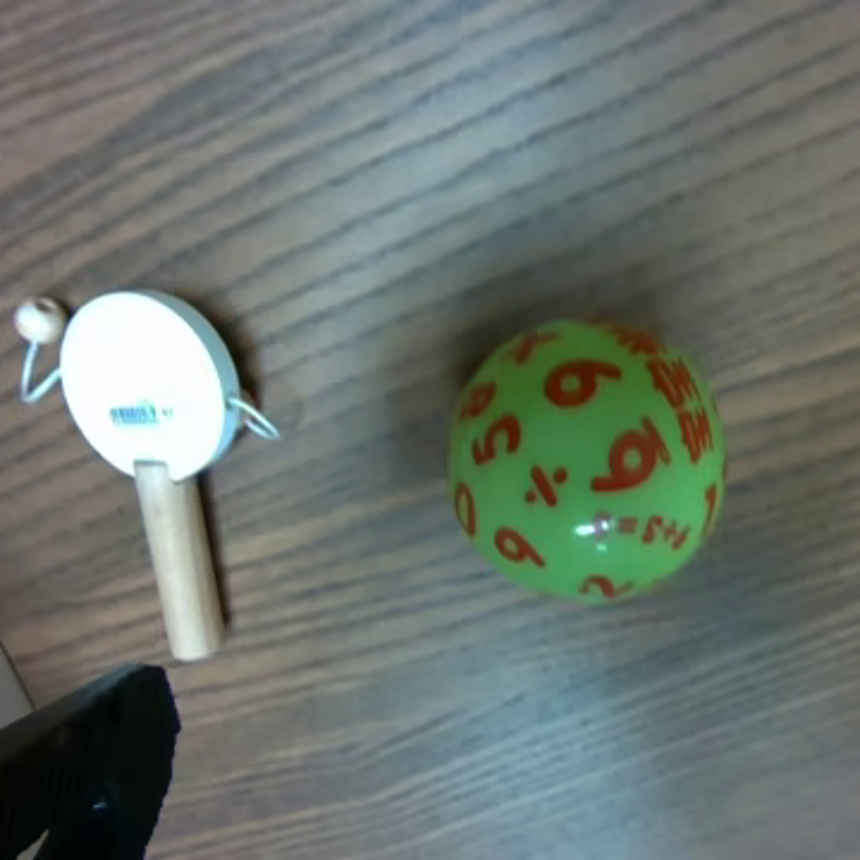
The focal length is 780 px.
Q1. If the green numbered ball were pushed a little toward the right edge of the frame, would it get farther from the centre?
A1. Yes

Q2. To swap the green numbered ball and the wooden handle, which way should someone at the camera slide the green numbered ball, right or left?
A2. Left

Q3. Of the two upright gridlines in a rule-of-thirds overlay, which one, left or right, is closer to the wooden handle?
A3. Left

